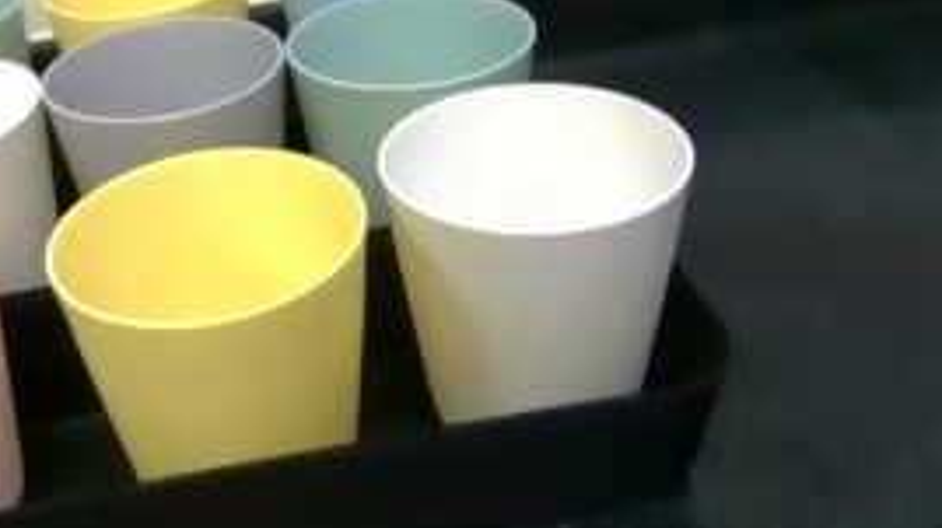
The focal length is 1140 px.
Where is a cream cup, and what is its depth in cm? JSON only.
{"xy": [537, 246], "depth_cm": 26.8}
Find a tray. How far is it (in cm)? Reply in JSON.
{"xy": [618, 442], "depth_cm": 28.9}
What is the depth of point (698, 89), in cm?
51.1
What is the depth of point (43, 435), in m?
0.351
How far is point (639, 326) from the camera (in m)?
0.292
